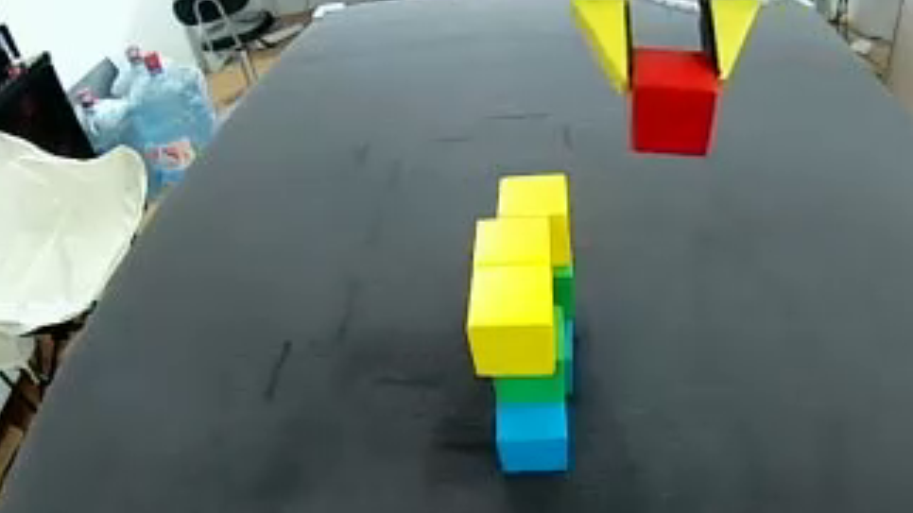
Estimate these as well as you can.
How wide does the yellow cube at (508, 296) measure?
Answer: The yellow cube at (508, 296): about 32 millimetres.
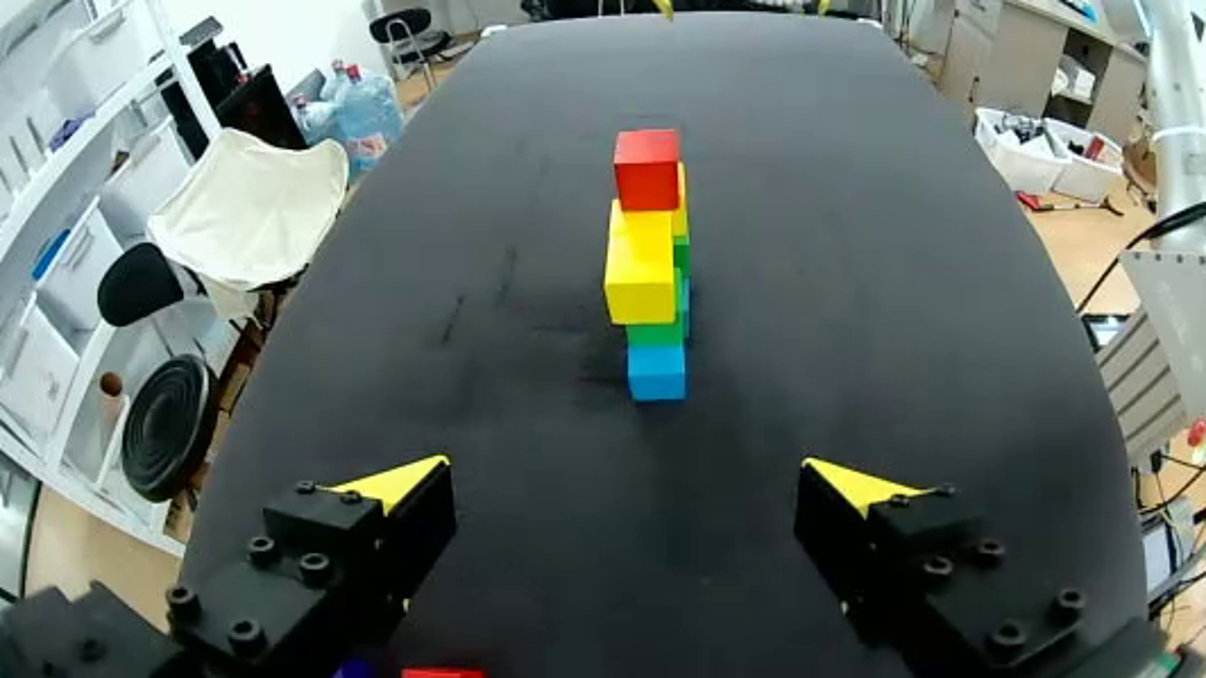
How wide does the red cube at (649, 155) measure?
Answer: The red cube at (649, 155): about 29 millimetres.
